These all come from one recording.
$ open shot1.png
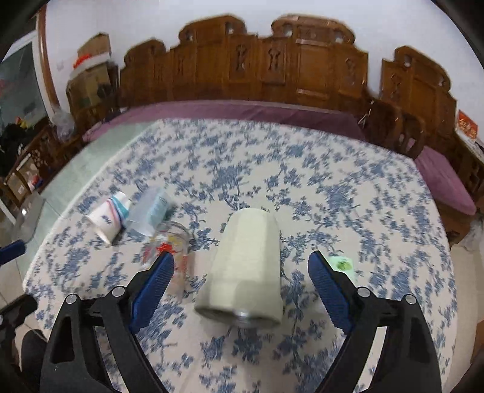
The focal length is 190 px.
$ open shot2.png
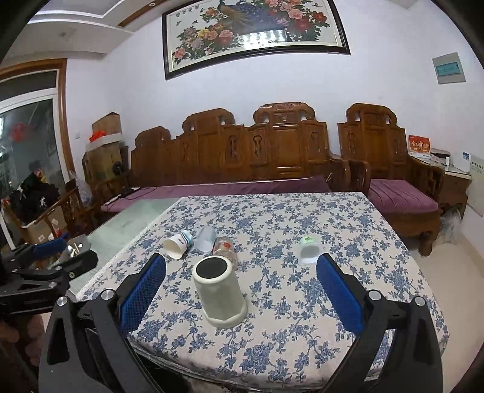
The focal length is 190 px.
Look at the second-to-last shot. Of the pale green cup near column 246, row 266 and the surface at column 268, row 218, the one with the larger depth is the surface at column 268, row 218.
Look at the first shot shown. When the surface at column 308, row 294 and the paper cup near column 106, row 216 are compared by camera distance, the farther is the paper cup near column 106, row 216.
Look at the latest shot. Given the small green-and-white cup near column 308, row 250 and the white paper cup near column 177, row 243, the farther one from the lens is the white paper cup.
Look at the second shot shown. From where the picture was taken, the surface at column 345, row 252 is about 45.8 cm away.
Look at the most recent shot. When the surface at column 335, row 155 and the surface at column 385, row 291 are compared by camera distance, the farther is the surface at column 335, row 155.
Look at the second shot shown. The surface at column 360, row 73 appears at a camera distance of 108.3 cm.
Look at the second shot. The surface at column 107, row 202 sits 153.2 cm from the camera.
